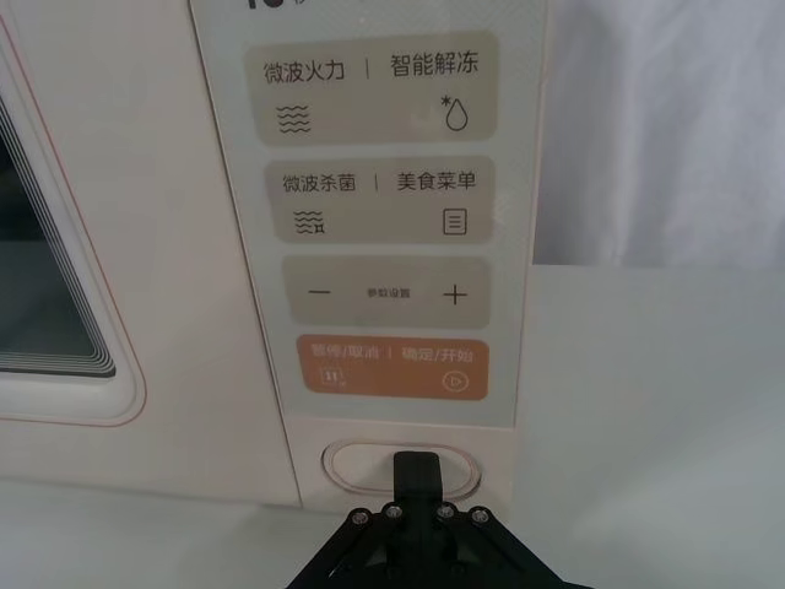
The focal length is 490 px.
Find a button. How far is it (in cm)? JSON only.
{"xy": [361, 291], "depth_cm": 13.8}
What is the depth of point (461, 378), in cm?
14.9
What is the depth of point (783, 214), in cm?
42.1
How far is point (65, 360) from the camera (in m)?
0.180
